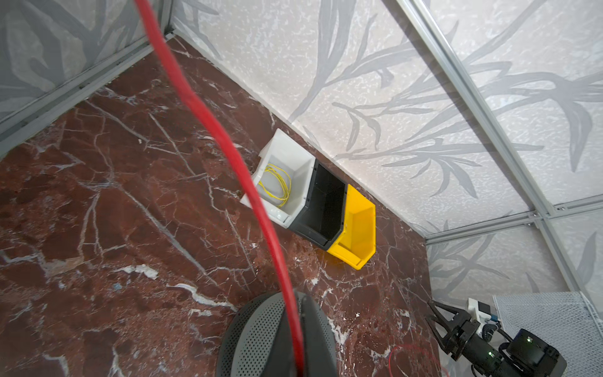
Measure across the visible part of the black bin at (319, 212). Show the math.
Physical size ≈ 18.3 cm
Opposite edges: (310, 240), (336, 176)
Size in pixels = √((336 - 310)² + (240 - 176)²) = 69 px
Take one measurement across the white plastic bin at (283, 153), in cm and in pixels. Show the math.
Physical size ≈ 12.5 cm
Opposite edges: (259, 163), (306, 197)
Size in pixels = √((306 - 259)² + (197 - 163)²) = 58 px
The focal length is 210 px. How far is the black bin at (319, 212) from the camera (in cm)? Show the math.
Depth = focal length × physical size / size in pixels = 210 × 18.3 / 69 = 55.7 cm
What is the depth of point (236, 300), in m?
0.388
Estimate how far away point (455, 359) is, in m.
0.504
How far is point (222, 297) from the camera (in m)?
0.377
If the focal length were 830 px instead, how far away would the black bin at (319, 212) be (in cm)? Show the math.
Depth = focal length × physical size / size in pixels = 830 × 18.3 / 69 = 220.1 cm
